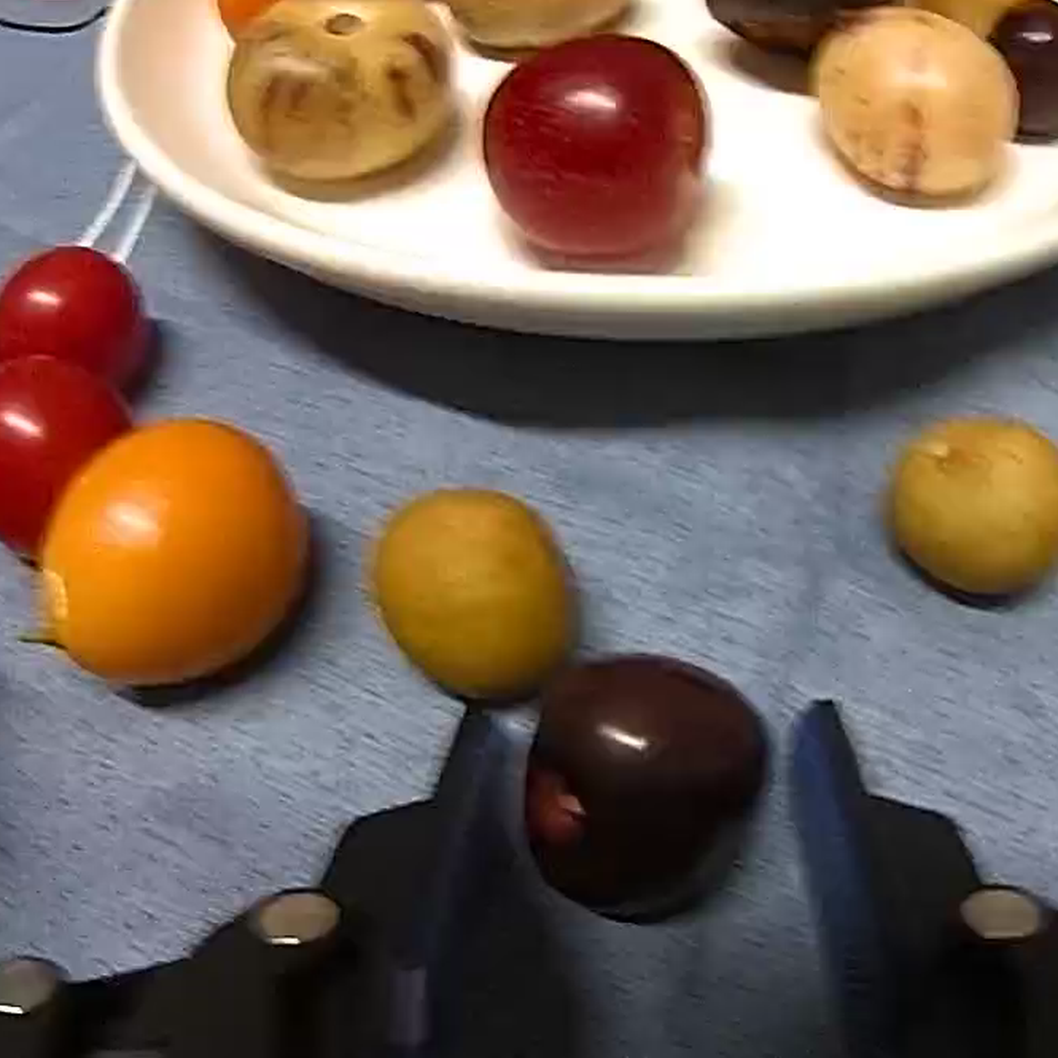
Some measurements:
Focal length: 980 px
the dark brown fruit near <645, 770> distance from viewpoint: 10.0 centimeters
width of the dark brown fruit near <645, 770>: 2.5 centimeters
